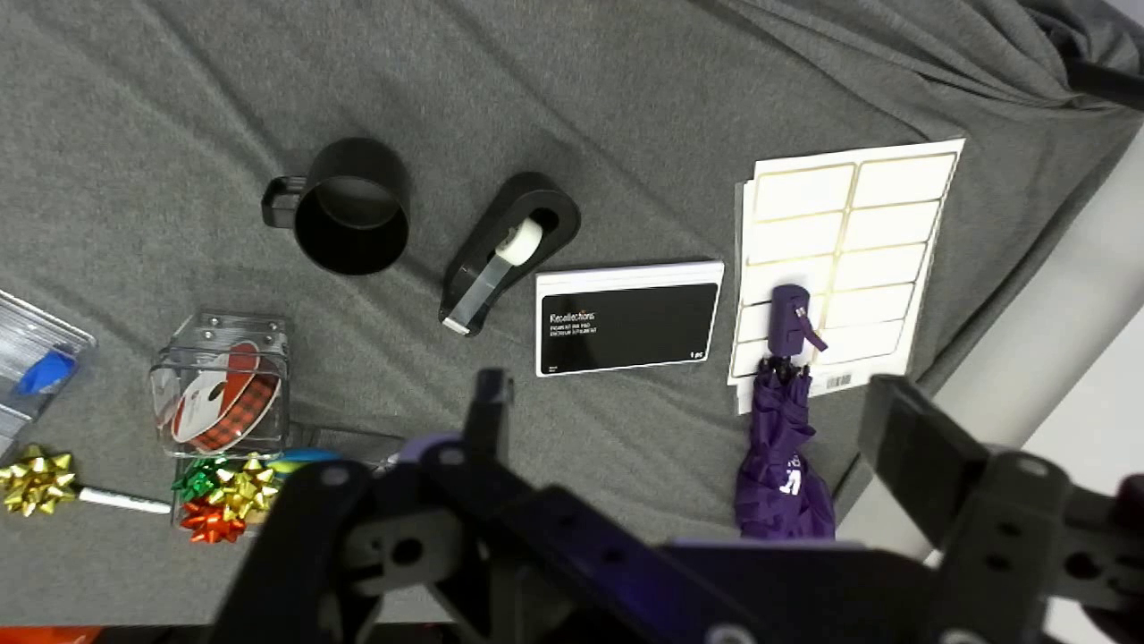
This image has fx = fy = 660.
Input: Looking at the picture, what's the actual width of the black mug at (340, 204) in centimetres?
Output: 10.3 centimetres
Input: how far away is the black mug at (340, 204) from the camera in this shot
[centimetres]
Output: 56.2 centimetres
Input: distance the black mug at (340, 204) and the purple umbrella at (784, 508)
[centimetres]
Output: 66.0 centimetres
